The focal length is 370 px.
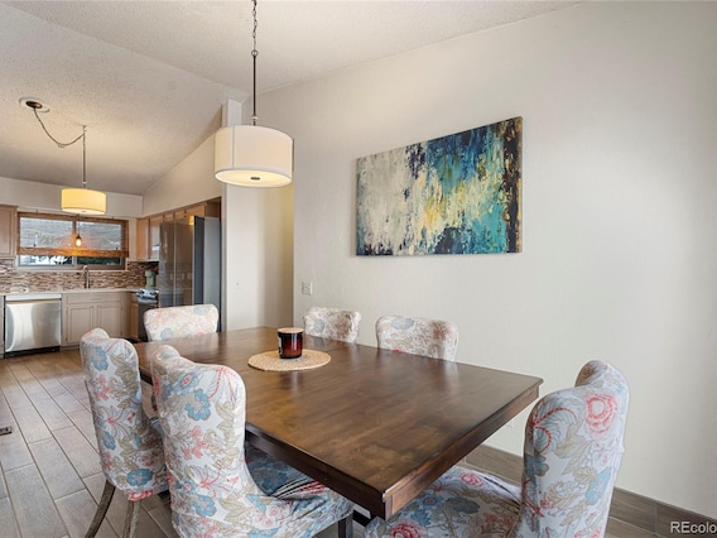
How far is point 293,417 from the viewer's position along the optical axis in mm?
1109

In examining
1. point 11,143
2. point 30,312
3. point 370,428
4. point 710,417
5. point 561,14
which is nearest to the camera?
point 370,428

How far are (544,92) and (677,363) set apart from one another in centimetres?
156

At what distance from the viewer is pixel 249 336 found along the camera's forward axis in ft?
7.67

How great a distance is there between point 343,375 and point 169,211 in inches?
192

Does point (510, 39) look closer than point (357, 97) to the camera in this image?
Yes

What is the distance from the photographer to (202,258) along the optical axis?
13.4 feet

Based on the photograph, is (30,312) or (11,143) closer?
(11,143)

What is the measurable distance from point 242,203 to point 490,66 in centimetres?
278

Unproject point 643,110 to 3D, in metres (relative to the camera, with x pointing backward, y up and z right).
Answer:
(-1.86, 0.78, 1.40)

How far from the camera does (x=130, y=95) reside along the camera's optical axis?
3635 millimetres

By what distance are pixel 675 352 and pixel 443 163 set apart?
1.61 metres

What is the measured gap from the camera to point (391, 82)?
2838 millimetres

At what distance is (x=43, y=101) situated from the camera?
11.4ft

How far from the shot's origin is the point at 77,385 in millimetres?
3792

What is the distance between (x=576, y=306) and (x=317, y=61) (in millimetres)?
2660

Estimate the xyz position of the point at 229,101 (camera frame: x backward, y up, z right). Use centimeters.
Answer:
(-400, 183, -142)

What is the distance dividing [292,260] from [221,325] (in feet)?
3.41

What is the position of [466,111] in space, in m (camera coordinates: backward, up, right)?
(-2.44, 1.03, 0.70)

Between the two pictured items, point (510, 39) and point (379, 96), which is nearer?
point (510, 39)

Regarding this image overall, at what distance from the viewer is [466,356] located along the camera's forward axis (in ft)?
8.09

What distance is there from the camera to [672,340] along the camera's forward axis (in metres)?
1.80

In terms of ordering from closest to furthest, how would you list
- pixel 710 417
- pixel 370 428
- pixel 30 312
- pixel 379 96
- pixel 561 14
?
pixel 370 428, pixel 710 417, pixel 561 14, pixel 379 96, pixel 30 312
